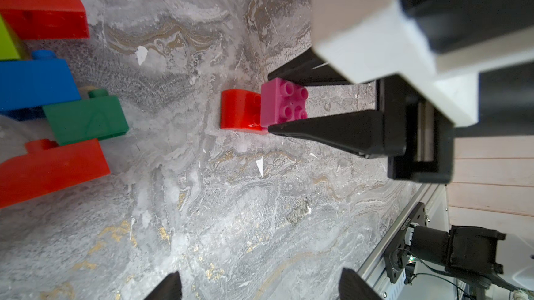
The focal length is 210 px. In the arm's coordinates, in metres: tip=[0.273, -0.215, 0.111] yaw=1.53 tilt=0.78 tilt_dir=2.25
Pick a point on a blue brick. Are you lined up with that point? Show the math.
Blue brick: pixel (20, 85)
Where the gripper would land if lowered vertically: (193, 229)
Offset right in the picture ≈ -0.090 m
Offset up in the picture ≈ 0.084 m
Picture right, in the arm's axes = (cos(yaw), sin(yaw)) = (cos(1.53), sin(1.53)) = (0.041, 0.999)
Picture up, in the arm's axes = (-sin(yaw), cos(yaw)) = (-0.999, 0.041)
Move = offset right · picture right + offset up · picture up = -0.090 · (0.041, 0.999) + 0.084 · (-0.999, 0.041) = (-0.088, -0.086) m
New position = tip + move = (0.273, -0.215) + (-0.088, -0.086) = (0.185, -0.301) m
Length of the move = √((-0.088)² + (-0.086)²) = 0.123 m
Lined up (within 0.02 m)? 0.123 ≥ 0.02, so no
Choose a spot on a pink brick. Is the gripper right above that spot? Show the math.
Pink brick: pixel (283, 95)
Where the gripper would land if lowered vertically: (193, 229)
Offset right in the picture ≈ 0.046 m
Offset up in the picture ≈ 0.097 m
Picture right, in the arm's axes = (cos(yaw), sin(yaw)) = (cos(1.53), sin(1.53)) = (0.041, 0.999)
Picture up, in the arm's axes = (-sin(yaw), cos(yaw)) = (-0.999, 0.041)
Move = offset right · picture right + offset up · picture up = 0.046 · (0.041, 0.999) + 0.097 · (-0.999, 0.041) = (-0.095, 0.050) m
New position = tip + move = (0.273, -0.215) + (-0.095, 0.050) = (0.178, -0.165) m
Length of the move = √((-0.095)² + 0.050²) = 0.107 m
Lined up (within 0.02 m)? 0.107 ≥ 0.02, so no
